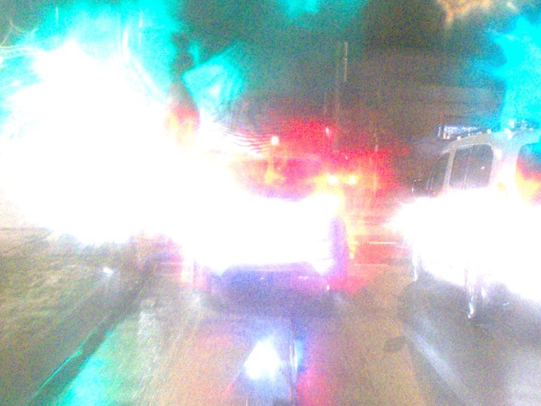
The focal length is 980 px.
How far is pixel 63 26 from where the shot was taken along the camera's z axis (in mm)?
32631

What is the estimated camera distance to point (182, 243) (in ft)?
33.7

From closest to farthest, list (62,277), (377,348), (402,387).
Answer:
(402,387), (377,348), (62,277)

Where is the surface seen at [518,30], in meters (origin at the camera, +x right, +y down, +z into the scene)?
(4.36, -2.88, 16.84)

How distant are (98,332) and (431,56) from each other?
181 feet

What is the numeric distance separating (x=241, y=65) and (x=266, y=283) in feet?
151

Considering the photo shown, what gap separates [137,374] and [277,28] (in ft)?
160

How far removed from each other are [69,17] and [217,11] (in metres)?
26.5

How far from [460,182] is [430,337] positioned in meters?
2.24

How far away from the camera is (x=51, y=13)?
3263 cm

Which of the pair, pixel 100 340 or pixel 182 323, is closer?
pixel 100 340

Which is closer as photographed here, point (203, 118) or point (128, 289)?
point (128, 289)

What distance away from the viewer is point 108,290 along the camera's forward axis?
10561 millimetres

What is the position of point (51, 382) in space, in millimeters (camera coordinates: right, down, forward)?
(-1519, 1181, 6981)

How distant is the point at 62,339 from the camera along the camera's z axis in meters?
7.80

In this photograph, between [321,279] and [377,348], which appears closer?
[377,348]

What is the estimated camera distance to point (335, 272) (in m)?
10.2

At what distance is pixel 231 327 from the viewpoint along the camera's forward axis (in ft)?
33.2

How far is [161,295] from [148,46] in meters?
23.7

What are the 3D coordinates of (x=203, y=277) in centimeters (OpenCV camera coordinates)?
(-69, 73, 1022)

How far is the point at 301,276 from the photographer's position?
10.2 meters

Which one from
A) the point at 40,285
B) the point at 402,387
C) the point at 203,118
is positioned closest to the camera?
the point at 402,387

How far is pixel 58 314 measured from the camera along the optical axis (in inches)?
346
